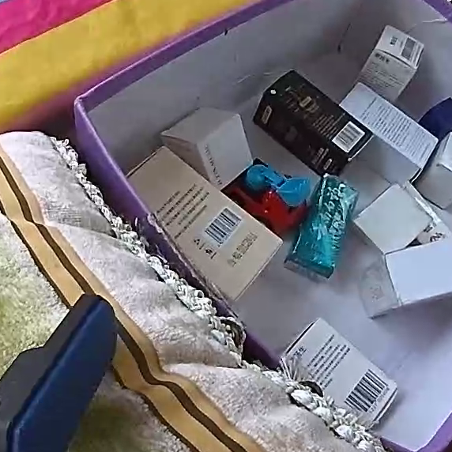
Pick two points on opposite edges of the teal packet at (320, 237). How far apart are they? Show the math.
Real span: about 7.1 cm
Endpoints: (306, 274), (344, 182)
Span in pixels = sqrt((344 - 306)^2 + (274 - 182)^2) = 100 px
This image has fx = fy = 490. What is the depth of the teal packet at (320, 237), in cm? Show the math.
Depth = focal length * real span / span in pixels = 490 * 7.1 / 100 = 34.8 cm
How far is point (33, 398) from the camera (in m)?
0.070
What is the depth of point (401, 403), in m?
0.283
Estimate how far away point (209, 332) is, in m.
0.135
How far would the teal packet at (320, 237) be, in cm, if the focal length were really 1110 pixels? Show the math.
Depth = focal length * real span / span in pixels = 1110 * 7.1 / 100 = 78.8 cm
